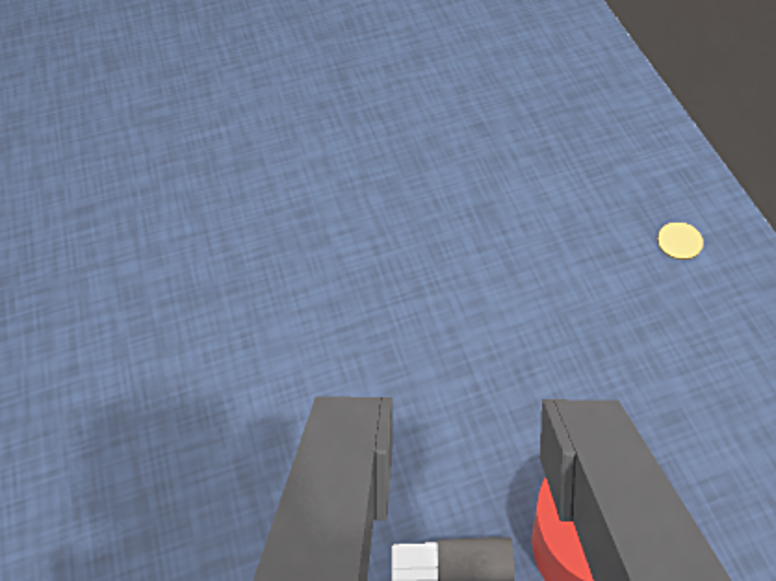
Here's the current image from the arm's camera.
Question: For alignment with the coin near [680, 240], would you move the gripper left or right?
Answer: right

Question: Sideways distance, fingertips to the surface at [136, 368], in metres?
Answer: 0.122 metres to the left

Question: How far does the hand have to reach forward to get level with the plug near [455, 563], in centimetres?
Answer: 10.7 centimetres

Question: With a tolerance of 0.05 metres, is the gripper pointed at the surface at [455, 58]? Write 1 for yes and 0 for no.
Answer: 0

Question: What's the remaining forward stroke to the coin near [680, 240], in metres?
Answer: 0.211 metres

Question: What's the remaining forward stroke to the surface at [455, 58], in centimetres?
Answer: 30.3 centimetres

